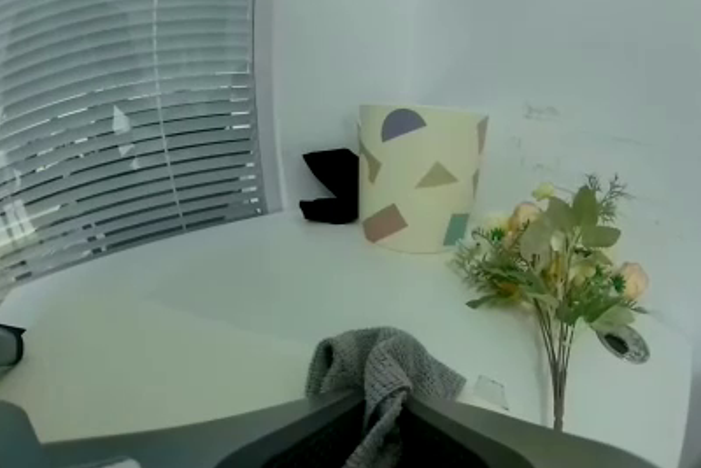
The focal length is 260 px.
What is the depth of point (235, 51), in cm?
31.9
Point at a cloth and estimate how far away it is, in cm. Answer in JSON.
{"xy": [384, 358], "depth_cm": 10.9}
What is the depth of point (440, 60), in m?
0.403
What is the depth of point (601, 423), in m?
0.150
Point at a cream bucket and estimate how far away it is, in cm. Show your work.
Position in the image: (421, 174)
Opposite edges: (417, 253), (423, 108)
Size in the image = sqrt((423 - 417)^2 + (253 - 108)^2) = 145 px
Physical size: about 17.8 cm
Distance = focal length * physical size / size in the image = 260 * 17.8 / 145 = 31.9 cm
